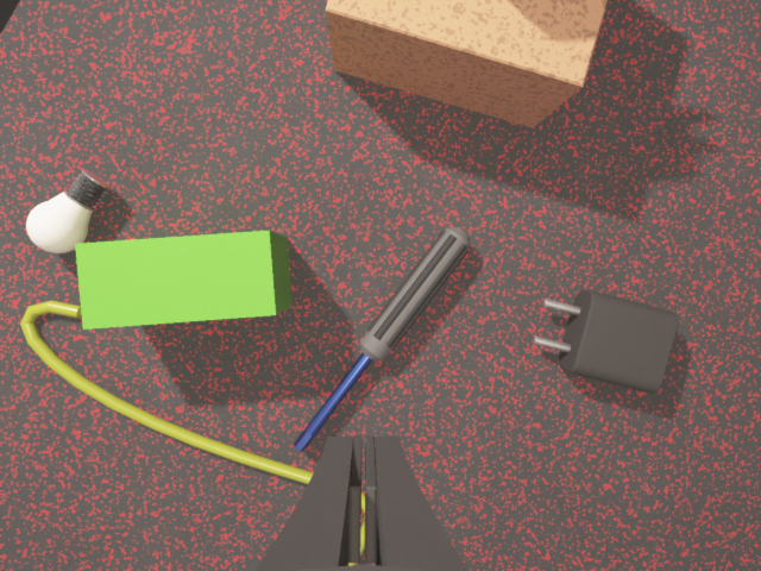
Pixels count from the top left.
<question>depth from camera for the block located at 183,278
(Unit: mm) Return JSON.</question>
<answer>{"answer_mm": 214}</answer>
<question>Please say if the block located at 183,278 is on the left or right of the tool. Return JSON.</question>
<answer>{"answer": "left"}</answer>
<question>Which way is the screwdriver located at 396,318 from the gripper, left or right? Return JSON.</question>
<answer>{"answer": "right"}</answer>
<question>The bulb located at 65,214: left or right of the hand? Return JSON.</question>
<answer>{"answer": "left"}</answer>
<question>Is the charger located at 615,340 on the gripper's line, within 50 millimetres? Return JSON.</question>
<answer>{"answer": false}</answer>
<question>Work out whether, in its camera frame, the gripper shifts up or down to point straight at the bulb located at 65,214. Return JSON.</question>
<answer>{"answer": "up"}</answer>
